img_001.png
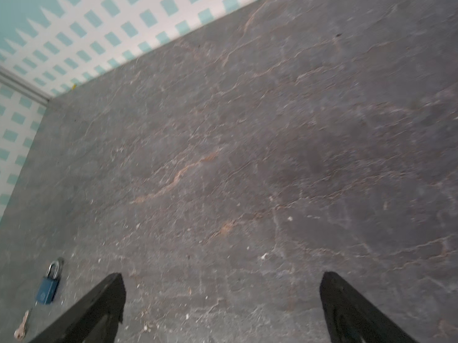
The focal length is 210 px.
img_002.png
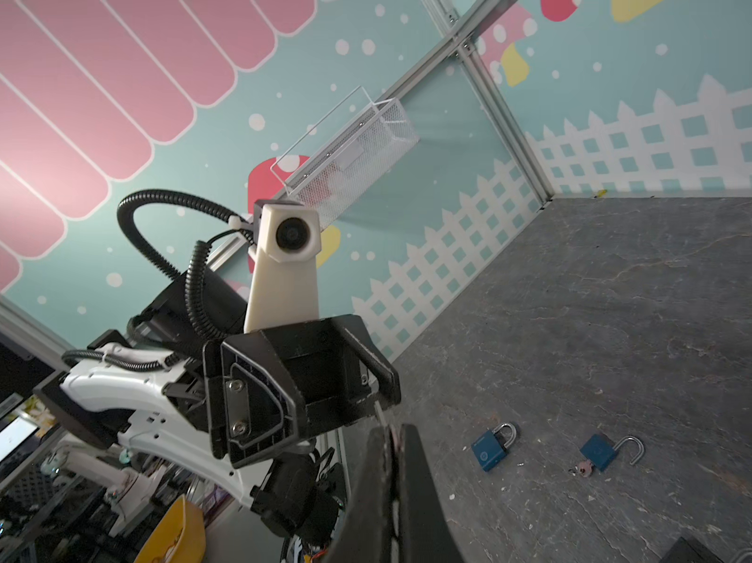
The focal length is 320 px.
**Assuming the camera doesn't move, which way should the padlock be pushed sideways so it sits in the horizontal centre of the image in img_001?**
right

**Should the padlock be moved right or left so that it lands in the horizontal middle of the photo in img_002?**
left

